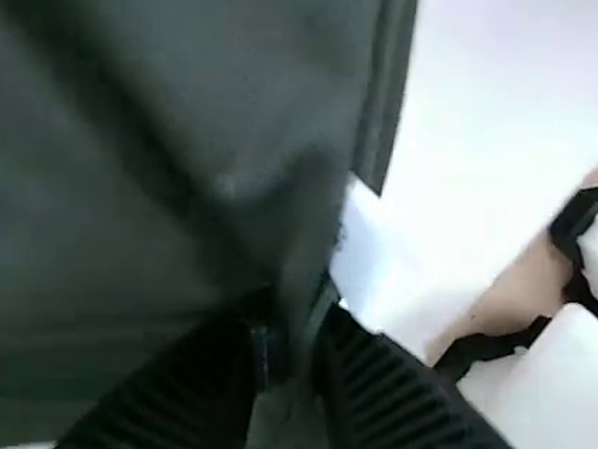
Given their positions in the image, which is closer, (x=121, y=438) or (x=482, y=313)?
(x=121, y=438)

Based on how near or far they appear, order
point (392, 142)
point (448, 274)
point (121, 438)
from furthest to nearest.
point (448, 274), point (392, 142), point (121, 438)

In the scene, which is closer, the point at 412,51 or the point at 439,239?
the point at 412,51

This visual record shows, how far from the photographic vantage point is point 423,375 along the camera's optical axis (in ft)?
0.34

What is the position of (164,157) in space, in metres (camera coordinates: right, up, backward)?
(-0.026, 0.013, -0.123)

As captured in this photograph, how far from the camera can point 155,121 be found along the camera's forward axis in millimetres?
117

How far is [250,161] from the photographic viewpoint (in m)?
0.12

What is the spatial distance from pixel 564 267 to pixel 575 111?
0.06 metres

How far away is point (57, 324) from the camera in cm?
13.6

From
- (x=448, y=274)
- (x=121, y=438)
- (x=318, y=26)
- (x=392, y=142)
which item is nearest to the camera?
(x=121, y=438)

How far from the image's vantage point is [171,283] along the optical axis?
0.14 meters

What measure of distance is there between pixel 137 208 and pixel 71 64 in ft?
0.10

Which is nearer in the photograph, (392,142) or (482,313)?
(392,142)

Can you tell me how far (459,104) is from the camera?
0.461ft

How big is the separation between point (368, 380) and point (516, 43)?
0.261 ft

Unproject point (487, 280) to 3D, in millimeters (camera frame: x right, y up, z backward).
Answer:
(52, -16, -176)

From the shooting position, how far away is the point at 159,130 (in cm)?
11.9

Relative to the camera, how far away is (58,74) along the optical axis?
0.11 metres

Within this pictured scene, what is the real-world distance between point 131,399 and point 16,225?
44 millimetres

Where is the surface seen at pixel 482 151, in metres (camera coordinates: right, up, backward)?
(0.043, 0.017, -0.150)

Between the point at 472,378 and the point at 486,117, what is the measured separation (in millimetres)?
84

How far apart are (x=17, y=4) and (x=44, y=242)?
0.144 ft

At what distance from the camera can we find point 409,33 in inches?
5.01
